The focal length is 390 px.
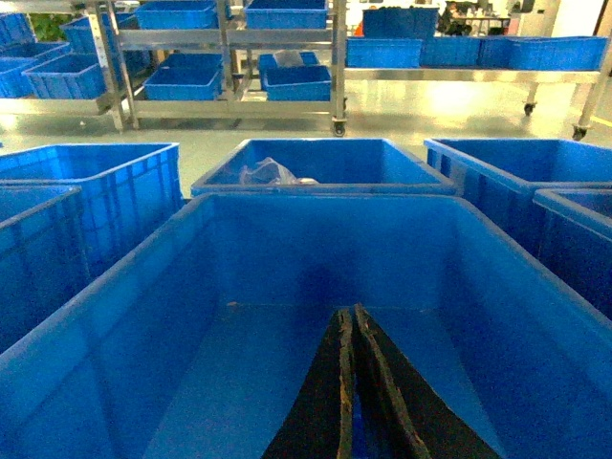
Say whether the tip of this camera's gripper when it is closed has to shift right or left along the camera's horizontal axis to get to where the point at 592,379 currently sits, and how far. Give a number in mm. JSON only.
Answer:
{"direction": "right", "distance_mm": 145}

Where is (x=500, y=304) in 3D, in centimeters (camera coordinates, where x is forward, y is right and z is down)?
(32.6, 15.7, 5.5)

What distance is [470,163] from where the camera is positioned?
0.653 m

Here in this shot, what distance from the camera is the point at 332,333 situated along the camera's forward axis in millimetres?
87

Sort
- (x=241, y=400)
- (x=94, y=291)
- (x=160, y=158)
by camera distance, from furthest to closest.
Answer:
(x=160, y=158), (x=241, y=400), (x=94, y=291)

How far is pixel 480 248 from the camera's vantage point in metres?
0.370

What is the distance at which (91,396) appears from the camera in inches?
9.39

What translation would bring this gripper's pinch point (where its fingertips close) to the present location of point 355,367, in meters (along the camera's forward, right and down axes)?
(-0.004, 0.001, 0.009)

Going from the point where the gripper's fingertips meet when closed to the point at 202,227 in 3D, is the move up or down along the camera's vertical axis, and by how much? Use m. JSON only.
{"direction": "up", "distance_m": 0.036}

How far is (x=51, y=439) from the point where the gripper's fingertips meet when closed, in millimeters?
200

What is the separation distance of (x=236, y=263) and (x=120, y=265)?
22.7 cm

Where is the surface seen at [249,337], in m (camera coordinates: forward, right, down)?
(0.460, -0.078, 0.117)

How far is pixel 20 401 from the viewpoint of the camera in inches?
7.27

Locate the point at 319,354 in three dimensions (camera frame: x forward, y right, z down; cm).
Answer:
(8.1, 0.1, 2.4)

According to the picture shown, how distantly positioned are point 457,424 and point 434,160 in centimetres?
85.1

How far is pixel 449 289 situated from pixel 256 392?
243 millimetres

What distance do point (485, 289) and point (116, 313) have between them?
30.9 cm

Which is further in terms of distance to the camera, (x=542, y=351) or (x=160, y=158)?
(x=160, y=158)

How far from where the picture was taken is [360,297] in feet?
1.668

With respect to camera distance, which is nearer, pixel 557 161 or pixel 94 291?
pixel 94 291

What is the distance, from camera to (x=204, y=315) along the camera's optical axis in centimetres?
45.3

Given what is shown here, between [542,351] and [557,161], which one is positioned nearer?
[542,351]

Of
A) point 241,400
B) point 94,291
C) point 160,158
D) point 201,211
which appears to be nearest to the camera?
point 94,291

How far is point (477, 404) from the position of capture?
0.358m

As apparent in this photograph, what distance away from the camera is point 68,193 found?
485mm

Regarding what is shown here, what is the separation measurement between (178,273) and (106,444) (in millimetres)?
158

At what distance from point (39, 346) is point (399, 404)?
0.673ft
